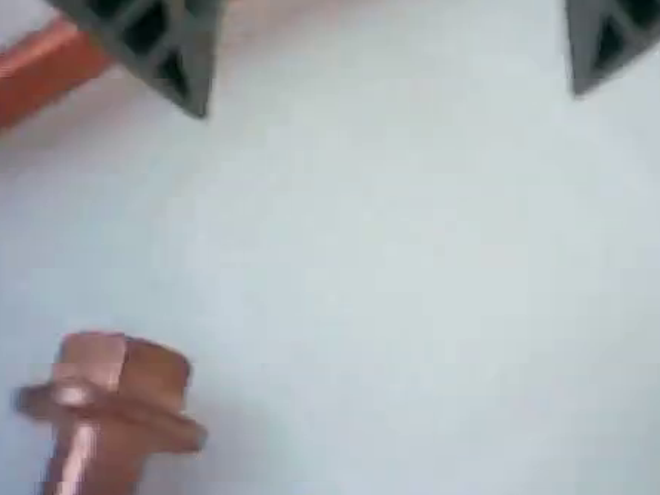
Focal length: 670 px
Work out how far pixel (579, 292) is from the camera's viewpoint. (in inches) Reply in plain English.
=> From the lens, pixel (579, 292) is about 7.8 in away.
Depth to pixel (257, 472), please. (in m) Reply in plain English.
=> From the lens, pixel (257, 472) is about 0.235 m away.
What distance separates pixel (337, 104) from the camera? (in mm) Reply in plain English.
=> From the viewpoint of this photo, pixel (337, 104) is 167 mm away.
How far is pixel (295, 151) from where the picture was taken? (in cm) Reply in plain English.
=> The depth of pixel (295, 151) is 17.4 cm.
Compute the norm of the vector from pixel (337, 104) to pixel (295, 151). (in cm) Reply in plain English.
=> The distance of pixel (337, 104) from pixel (295, 151) is about 1.7 cm.
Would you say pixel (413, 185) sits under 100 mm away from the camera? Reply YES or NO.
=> NO
